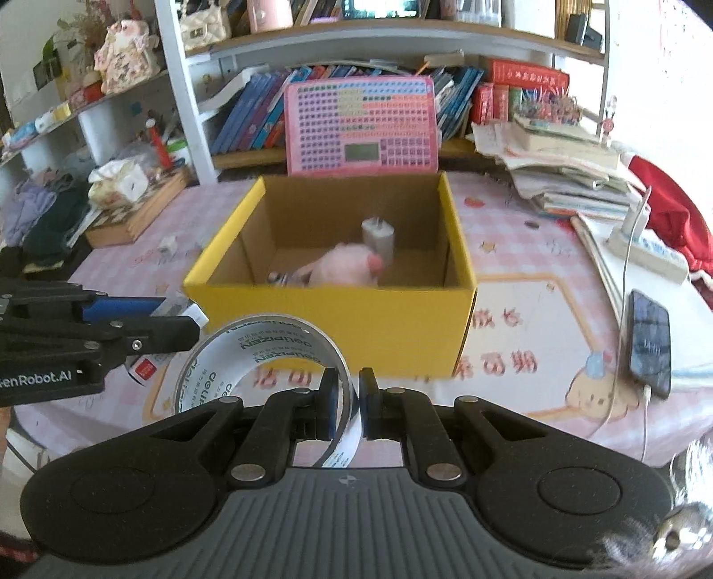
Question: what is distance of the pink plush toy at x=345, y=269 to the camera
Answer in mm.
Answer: About 325 mm.

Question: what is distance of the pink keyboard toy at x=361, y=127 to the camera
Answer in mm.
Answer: About 630 mm.

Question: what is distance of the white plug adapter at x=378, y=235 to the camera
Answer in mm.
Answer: About 404 mm.

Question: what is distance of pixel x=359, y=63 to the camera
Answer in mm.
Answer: About 595 mm.

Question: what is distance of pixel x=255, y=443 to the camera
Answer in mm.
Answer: About 66 mm.

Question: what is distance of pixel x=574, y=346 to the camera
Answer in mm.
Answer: About 316 mm.

